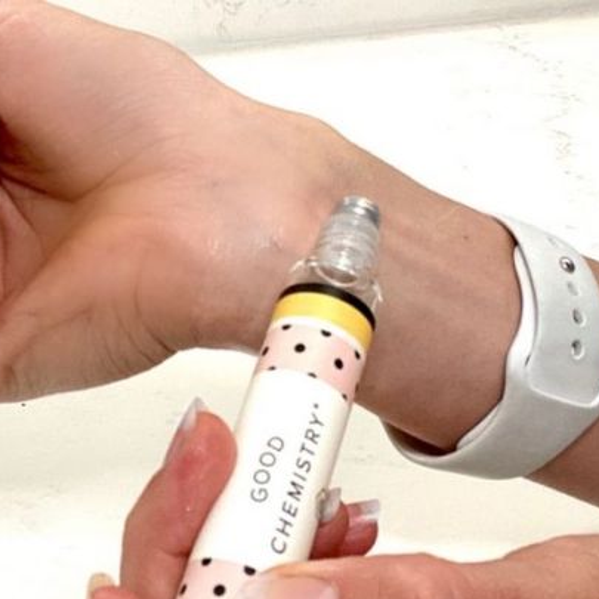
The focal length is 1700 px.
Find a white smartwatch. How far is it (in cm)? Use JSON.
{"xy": [537, 367], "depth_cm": 31.7}
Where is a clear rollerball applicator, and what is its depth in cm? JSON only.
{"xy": [264, 509], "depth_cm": 23.1}
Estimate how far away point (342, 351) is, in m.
0.24
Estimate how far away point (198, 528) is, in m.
0.24
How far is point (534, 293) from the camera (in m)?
0.32
